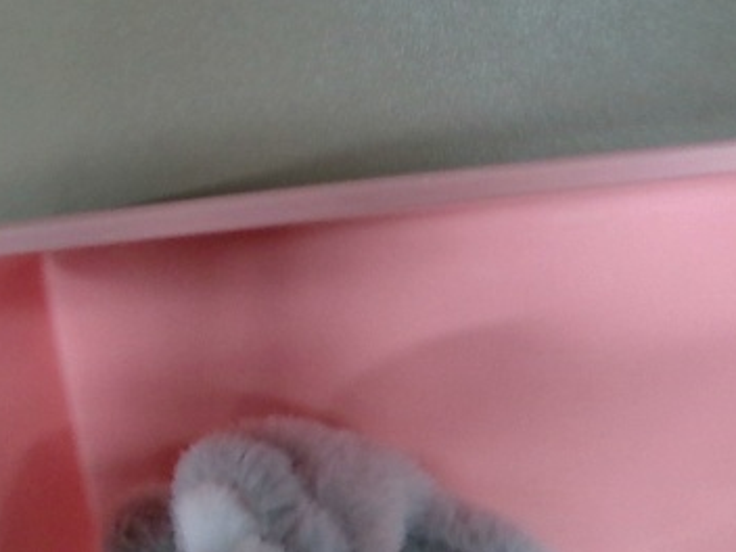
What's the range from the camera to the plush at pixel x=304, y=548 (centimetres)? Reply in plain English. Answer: Looking through the camera, the plush at pixel x=304, y=548 is about 13.6 cm away.
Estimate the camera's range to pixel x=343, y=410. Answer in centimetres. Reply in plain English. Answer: In this image, the depth of pixel x=343, y=410 is roughly 20.7 cm.
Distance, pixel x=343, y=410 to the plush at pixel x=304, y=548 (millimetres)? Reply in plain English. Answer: The straight-line distance between pixel x=343, y=410 and the plush at pixel x=304, y=548 is 72 mm.
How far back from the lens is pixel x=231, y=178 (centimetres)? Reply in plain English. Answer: The camera is separated from pixel x=231, y=178 by 19.6 cm.
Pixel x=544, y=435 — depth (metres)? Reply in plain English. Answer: Relative to the camera, pixel x=544, y=435 sits at a depth of 0.207 m.
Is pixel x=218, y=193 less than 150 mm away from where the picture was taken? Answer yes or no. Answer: no
